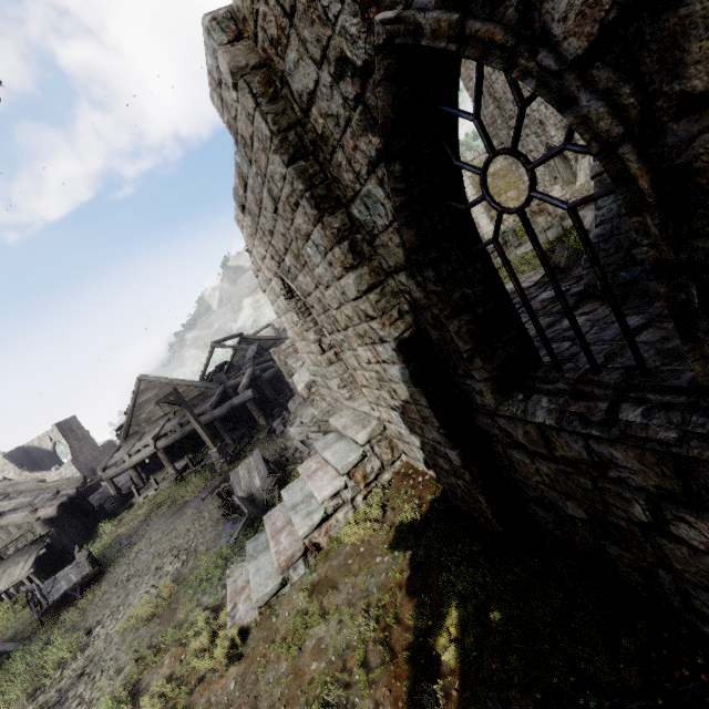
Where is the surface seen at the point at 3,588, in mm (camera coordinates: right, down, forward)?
(-15392, 10286, 15562)

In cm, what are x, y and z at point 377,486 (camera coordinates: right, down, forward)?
(53, 311, 832)

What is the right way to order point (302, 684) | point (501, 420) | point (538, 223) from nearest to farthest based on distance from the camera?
point (501, 420)
point (302, 684)
point (538, 223)

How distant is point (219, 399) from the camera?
70.2 ft

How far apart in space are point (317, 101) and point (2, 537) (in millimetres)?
25644

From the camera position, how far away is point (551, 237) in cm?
1470

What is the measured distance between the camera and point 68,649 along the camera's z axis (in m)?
9.45

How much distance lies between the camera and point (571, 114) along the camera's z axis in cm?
179

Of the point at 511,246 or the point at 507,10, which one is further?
the point at 511,246

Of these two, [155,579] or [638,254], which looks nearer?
[638,254]

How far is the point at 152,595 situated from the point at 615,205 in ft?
48.5

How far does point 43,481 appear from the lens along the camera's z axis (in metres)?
24.0

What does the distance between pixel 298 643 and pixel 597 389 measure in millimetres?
6453

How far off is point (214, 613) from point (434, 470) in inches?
235

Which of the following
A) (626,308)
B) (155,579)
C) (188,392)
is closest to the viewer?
(626,308)

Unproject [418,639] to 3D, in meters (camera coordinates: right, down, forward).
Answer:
(0.86, 3.85, 4.79)

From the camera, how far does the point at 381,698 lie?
463cm

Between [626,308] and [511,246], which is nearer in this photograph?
[626,308]

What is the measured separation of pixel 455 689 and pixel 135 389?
24136 millimetres

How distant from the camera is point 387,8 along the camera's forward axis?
7.43ft

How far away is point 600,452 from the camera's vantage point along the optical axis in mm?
2932

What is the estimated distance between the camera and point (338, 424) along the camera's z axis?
9.57 m

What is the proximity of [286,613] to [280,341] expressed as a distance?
26.9 m
